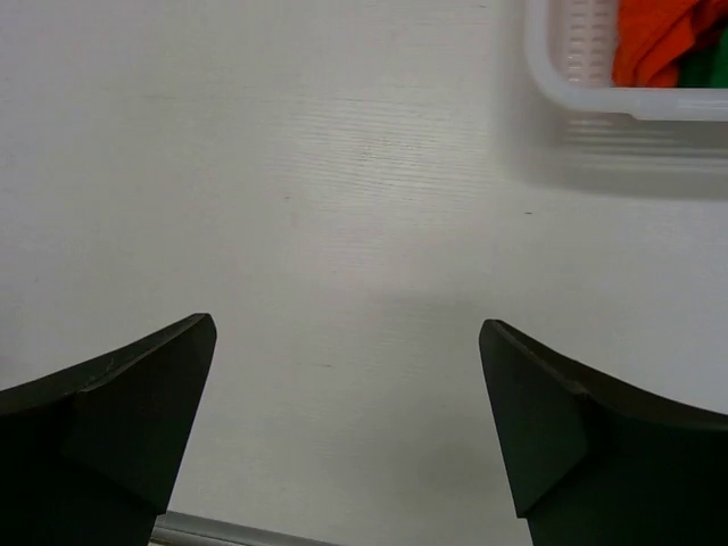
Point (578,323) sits 35.0 cm from the camera.
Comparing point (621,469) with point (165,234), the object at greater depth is point (165,234).
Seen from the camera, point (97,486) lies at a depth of 8.7 cm.
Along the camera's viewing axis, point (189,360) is 13.1 cm out.
